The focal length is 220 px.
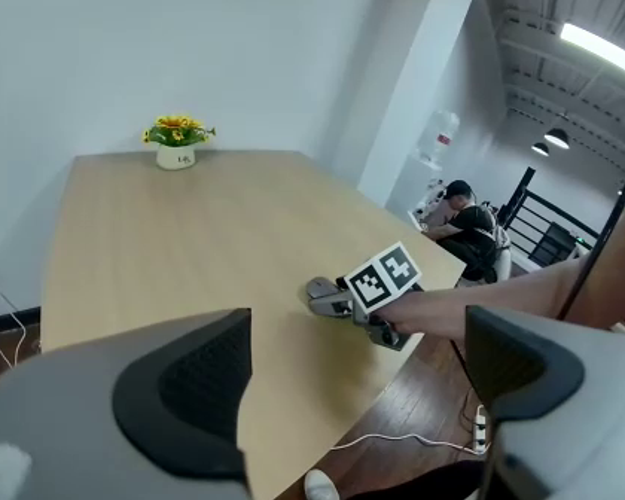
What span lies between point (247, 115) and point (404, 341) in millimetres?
993

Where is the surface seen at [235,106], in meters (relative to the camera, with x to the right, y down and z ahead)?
(-0.341, -0.567, 0.811)

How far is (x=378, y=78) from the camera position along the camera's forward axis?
3.189 feet

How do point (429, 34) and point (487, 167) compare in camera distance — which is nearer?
point (429, 34)

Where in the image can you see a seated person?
[462,222]

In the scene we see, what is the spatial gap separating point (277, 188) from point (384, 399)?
1.05 m

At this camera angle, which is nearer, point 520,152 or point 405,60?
point 405,60

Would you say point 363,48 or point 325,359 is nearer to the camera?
point 325,359

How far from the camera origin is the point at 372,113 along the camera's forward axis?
1.08 meters

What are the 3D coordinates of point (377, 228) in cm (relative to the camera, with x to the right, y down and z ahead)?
(21.5, -6.9, 73.2)

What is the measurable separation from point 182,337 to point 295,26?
111.0 centimetres

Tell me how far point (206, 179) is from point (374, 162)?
95.6cm

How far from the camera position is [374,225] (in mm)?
739

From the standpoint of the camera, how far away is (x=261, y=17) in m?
0.58

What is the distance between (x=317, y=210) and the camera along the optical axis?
729 millimetres

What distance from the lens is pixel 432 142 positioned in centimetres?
147.3

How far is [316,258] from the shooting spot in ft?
1.81

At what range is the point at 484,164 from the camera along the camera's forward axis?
11.228 ft
